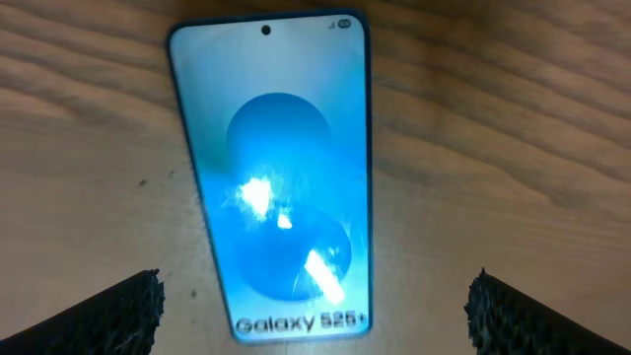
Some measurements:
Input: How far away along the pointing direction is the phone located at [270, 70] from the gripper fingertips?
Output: about 5.5 cm
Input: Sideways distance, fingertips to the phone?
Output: left: 1.7 cm
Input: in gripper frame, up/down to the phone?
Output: up: 5.5 cm
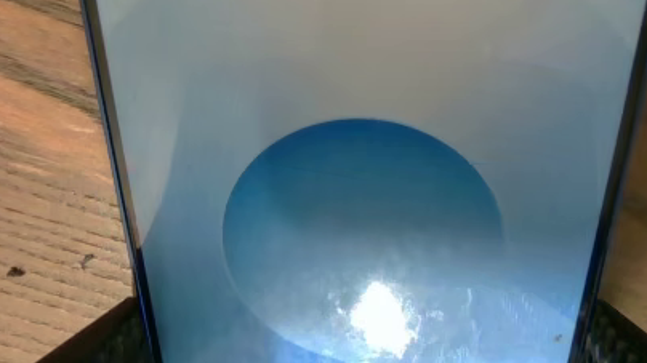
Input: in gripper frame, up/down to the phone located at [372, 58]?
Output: up: 5.3 cm
